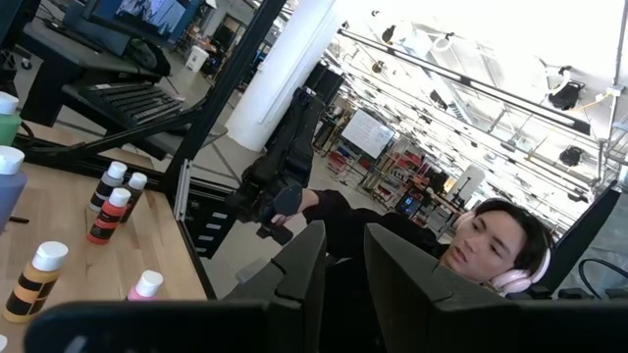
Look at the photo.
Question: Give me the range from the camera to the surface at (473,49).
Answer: I'd say 3.37 metres.

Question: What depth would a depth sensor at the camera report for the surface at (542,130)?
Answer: Its depth is about 3.64 metres.

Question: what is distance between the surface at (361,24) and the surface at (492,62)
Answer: I'd say 1.70 metres.

